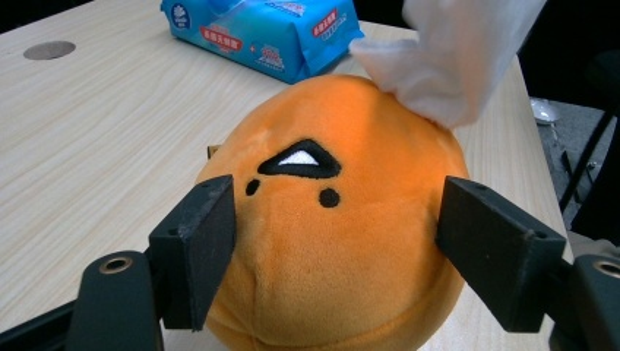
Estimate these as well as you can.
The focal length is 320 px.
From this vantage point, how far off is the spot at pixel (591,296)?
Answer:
Close to 5 centimetres.
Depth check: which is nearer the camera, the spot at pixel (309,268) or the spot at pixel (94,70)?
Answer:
the spot at pixel (309,268)
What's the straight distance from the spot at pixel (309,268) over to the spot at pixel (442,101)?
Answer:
Looks like 7 centimetres.
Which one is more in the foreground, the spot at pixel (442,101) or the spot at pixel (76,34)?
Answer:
the spot at pixel (442,101)
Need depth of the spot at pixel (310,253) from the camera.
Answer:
Approximately 8 centimetres.
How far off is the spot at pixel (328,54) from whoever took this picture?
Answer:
33 centimetres from the camera.
